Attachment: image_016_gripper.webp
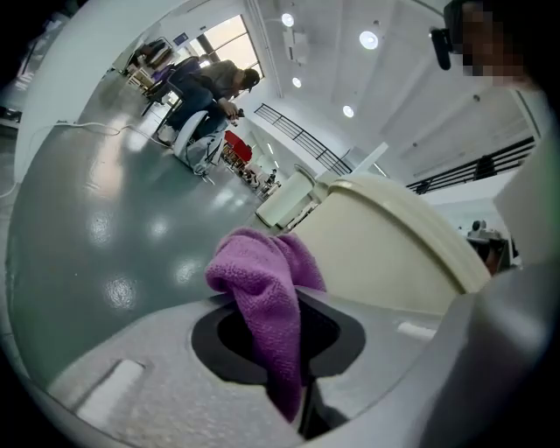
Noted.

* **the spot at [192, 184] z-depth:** 769 mm
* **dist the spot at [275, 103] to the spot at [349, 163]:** 5263 mm
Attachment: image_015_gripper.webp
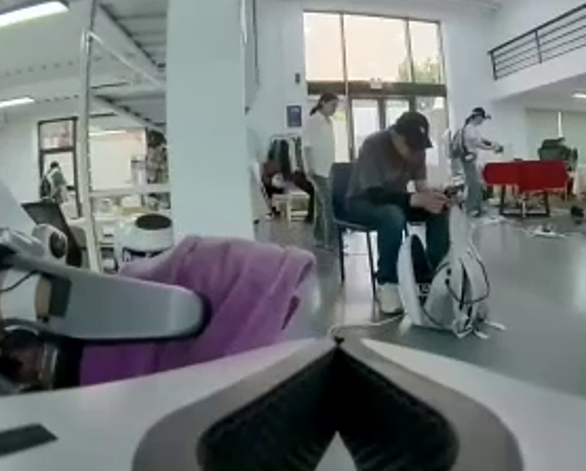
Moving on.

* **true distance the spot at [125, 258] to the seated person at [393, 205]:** 1340 mm
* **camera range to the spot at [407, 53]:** 6309 mm
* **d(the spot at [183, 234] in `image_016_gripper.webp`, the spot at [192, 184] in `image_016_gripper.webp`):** 504 mm
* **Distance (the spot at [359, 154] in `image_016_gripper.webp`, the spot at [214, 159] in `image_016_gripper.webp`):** 7039 mm
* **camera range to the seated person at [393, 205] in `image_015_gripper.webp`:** 1593 mm
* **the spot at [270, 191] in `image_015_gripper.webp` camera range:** 6231 mm
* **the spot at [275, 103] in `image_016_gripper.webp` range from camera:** 5950 mm
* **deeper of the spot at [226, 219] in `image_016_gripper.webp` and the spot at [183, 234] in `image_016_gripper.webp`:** the spot at [226, 219] in `image_016_gripper.webp`
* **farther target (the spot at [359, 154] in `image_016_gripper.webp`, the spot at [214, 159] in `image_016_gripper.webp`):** the spot at [359, 154] in `image_016_gripper.webp`
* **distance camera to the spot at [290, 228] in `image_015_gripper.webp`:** 4513 mm
